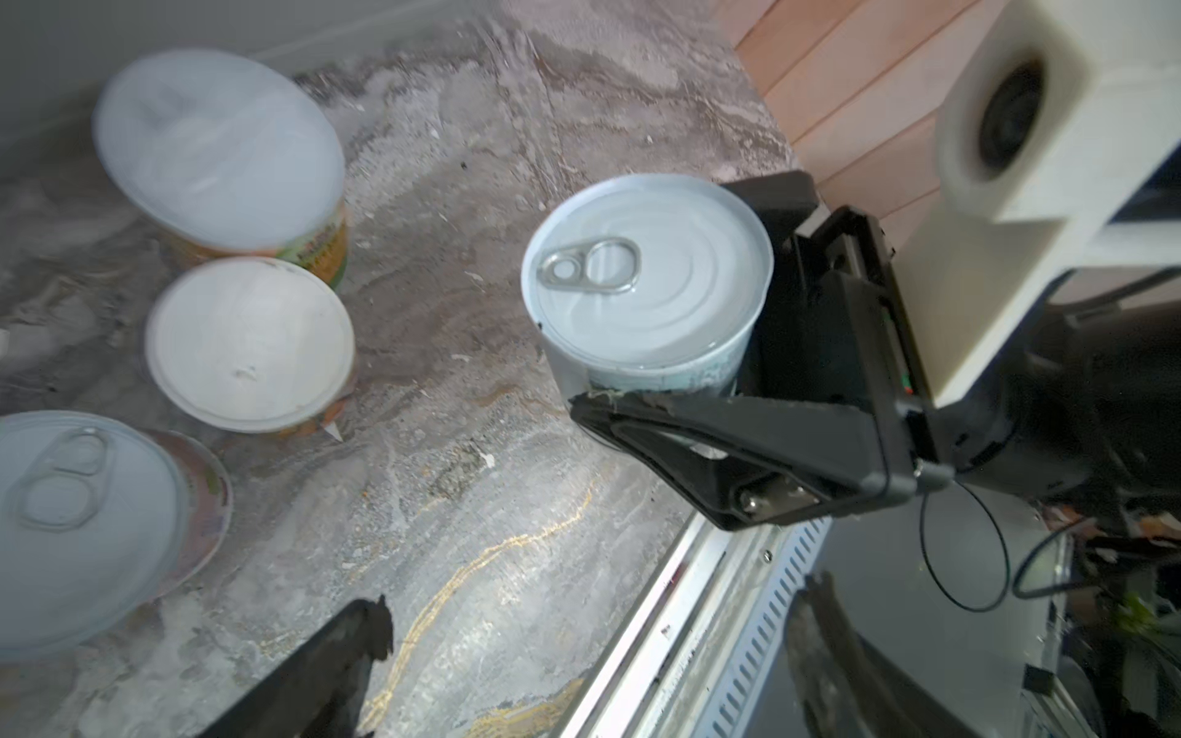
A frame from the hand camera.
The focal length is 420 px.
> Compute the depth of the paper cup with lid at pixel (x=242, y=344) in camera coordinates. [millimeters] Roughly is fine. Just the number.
160
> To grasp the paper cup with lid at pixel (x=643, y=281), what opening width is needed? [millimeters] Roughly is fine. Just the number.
73
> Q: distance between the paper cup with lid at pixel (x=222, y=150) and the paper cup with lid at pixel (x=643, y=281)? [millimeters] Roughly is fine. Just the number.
167
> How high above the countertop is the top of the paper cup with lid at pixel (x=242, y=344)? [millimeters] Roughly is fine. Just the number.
77
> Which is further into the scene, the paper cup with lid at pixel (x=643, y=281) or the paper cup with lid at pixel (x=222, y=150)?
paper cup with lid at pixel (x=222, y=150)
